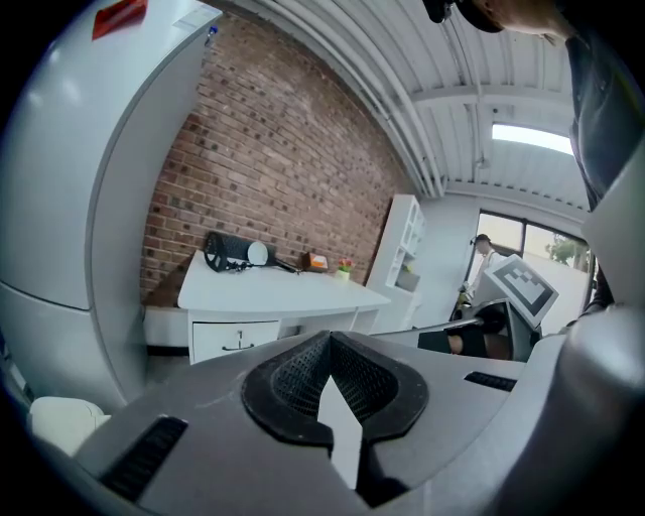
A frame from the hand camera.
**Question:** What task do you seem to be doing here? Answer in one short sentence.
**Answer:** The exact task isn't clear from this view, but my gripper is pointed towards the area by the brick wall.

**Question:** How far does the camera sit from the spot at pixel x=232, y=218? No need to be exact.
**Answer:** about 0.8 meters

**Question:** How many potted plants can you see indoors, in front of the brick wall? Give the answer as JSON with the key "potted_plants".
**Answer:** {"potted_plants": 1}

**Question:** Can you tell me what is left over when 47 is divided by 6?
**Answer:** A remainder of 5

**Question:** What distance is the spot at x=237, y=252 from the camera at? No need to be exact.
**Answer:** about 0.8 meters

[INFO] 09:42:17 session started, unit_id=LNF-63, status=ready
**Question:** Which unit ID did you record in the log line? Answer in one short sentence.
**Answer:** The unit ID in the log line is LNF-63.

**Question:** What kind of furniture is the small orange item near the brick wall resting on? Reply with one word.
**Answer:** Desk

